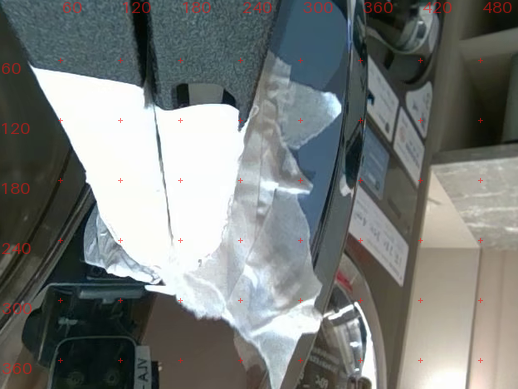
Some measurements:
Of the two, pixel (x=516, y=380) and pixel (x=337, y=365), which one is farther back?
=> Pixel (x=516, y=380)
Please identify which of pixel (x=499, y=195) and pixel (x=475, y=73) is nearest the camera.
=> Pixel (x=499, y=195)
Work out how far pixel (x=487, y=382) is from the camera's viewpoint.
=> Around 156 cm
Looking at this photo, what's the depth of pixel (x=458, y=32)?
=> Around 158 cm
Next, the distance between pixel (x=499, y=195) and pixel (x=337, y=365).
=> Around 77 cm
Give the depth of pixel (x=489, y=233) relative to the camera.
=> Around 162 cm
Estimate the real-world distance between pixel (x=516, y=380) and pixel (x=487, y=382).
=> Around 8 cm
